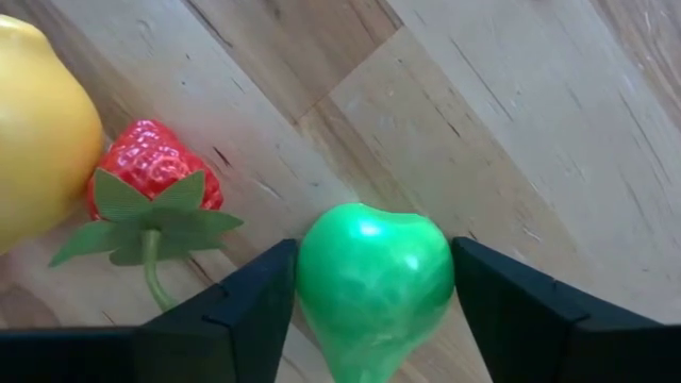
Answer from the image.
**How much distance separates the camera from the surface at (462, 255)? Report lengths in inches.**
That's 3.8 inches.

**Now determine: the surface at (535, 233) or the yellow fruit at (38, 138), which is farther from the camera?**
the surface at (535, 233)

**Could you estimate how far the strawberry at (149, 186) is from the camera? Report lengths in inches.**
Close to 2.8 inches.

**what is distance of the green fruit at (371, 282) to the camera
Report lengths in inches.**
Maybe 3.4 inches.

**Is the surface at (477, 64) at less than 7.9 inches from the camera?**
yes

